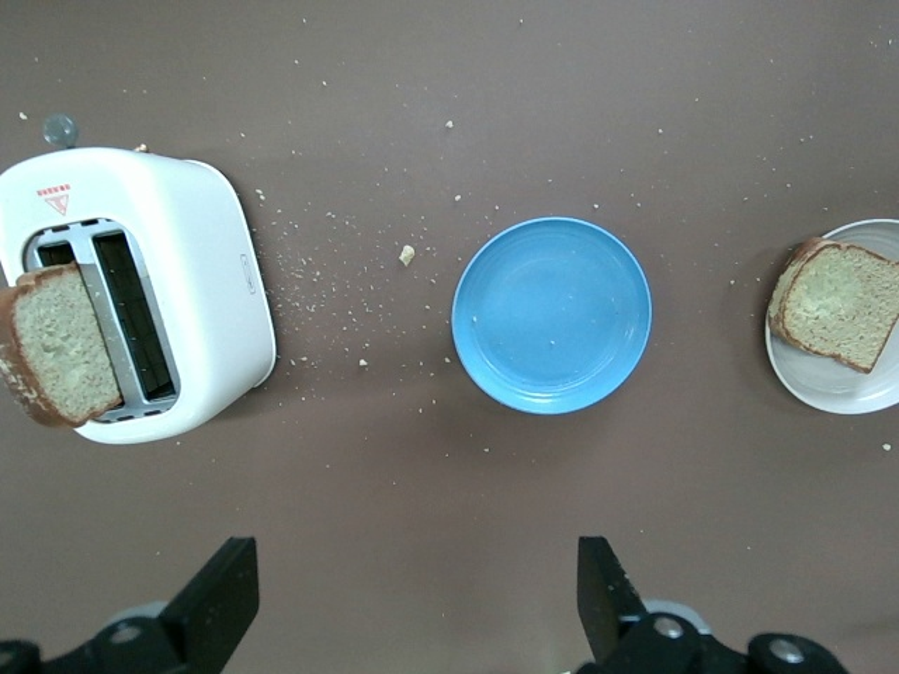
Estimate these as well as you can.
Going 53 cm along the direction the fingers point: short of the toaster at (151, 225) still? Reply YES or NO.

NO

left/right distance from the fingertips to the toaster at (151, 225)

20.8 cm to the left

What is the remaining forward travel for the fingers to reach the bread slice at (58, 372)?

19.9 cm

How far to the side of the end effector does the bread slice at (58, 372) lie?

25.5 cm to the left

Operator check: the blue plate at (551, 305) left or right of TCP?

right

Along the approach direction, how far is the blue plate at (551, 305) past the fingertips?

39.7 cm

